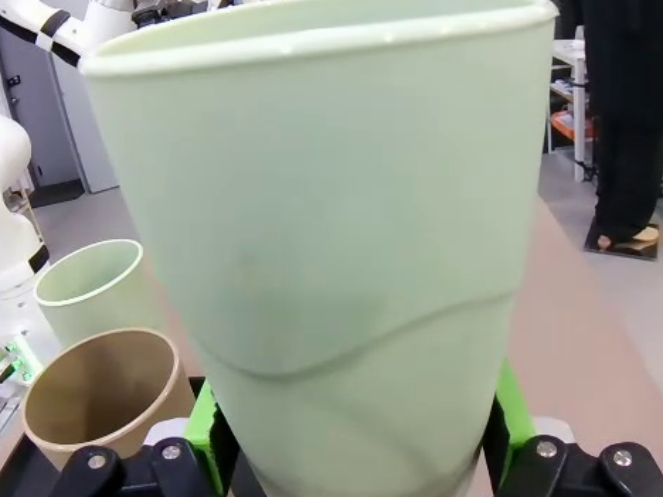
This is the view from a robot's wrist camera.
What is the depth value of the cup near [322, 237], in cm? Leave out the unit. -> 6.4
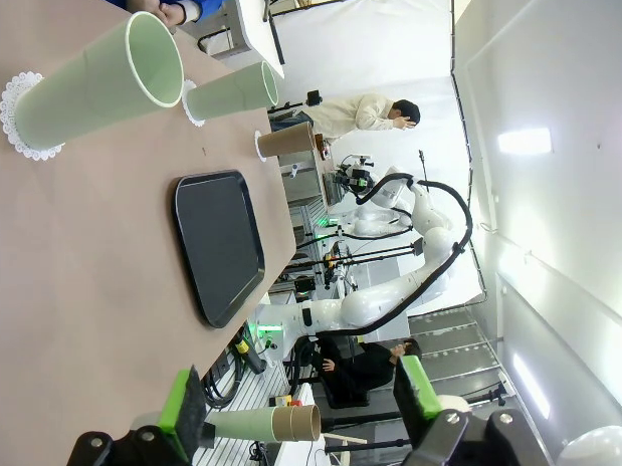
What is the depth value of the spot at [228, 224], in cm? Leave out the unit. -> 78.6
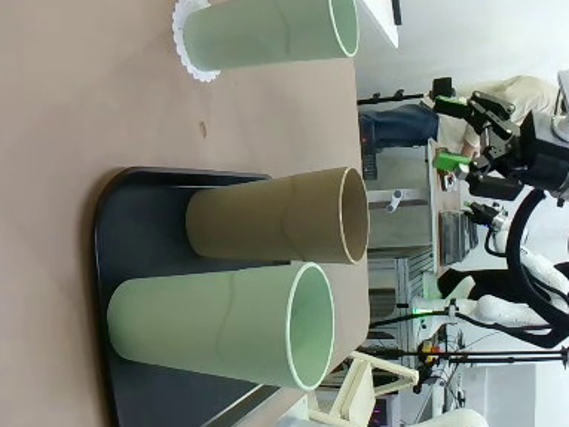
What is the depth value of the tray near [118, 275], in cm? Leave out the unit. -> 40.2
